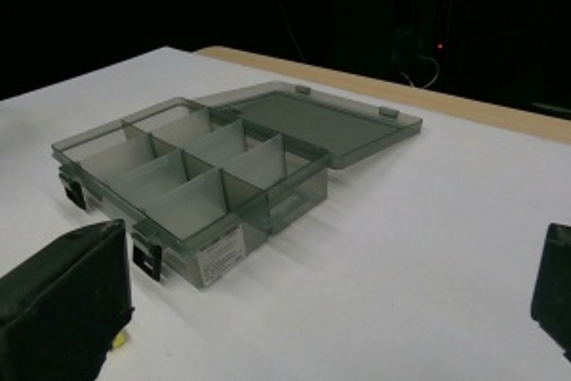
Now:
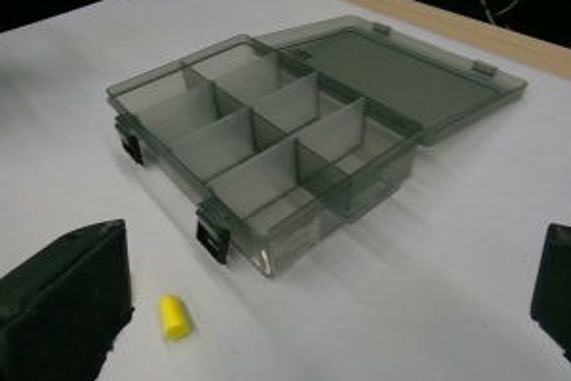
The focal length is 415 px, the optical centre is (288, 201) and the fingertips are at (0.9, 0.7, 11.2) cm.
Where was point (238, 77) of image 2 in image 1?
[173, 128]
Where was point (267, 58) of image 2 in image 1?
[199, 113]
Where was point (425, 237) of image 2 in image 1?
[341, 244]
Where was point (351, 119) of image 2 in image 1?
[271, 153]
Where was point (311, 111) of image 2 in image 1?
[240, 153]
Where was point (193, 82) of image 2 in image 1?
[132, 135]
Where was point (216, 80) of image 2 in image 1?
[152, 132]
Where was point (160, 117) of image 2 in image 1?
[101, 163]
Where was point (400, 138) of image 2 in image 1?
[309, 162]
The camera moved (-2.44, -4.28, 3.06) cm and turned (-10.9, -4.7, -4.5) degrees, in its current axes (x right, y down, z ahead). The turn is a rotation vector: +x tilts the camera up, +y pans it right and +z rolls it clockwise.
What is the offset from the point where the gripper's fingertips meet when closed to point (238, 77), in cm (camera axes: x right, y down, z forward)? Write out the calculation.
Match in image 1: (173, 128)
Lens distortion: small
Corrected for the turn = (173, 128) rotated by (10.9, 4.7, 4.5) degrees = (213, 37)
Parallax in y = 37 − 77 = -40 px
Pixels from centre = 37 − 201 = -164 px
Depth = (focal length × move down − pixels from centre × move ahead) / parallax = (415 × (-4.28) − (-164) × 3.06) / (-40) = (-1776.2 − (-501.84)) / (-40) = -1274.36 / (-40) = 31.9 cm
Right of the camera = (x − centre x) × depth / focal length = (238 − 288) × 31.9 / 415 = -3.8 cm
Down from the camera = (y − centre y) × depth / focal length = (77 − 201) × 31.9 / 415 = -9.5 cm
Offset = (right, down, depth) − fingertips = (-3.8, -9.5, 31.9) − (0.9, 0.7, 11.2) = (-4.7, -10.2, 20.7) cm
If I closed now, would that point be between the fingertips? no
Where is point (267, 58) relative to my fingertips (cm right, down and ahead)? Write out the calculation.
Match in image 1: (199, 113)
Lens distortion: small
Corrected for the turn = (199, 113) rotated by (10.9, 4.7, 4.5) degrees = (240, 22)
Parallax in y = 22 − 58 = -36 px
Pixels from centre = 22 − 201 = -179 px
Depth = (focal length × move down − pixels from centre × move ahead) / parallax = (415 × (-4.28) − (-179) × 3.06) / (-36) = (-1776.2 − (-547.74)) / (-36) = -1228.46 / (-36) = 34.1 cm
Right of the camera = (x − centre x) × depth / focal length = (267 − 288) × 34.1 / 415 = -1.7 cm
Down from the camera = (y − centre y) × depth / focal length = (58 − 201) × 34.1 / 415 = -11.8 cm
Offset = (right, down, depth) − fingertips = (-1.7, -11.8, 34.1) − (0.9, 0.7, 11.2) = (-2.6, -12.5, 22.9) cm
If I closed now, would that point be between the fingertips? no
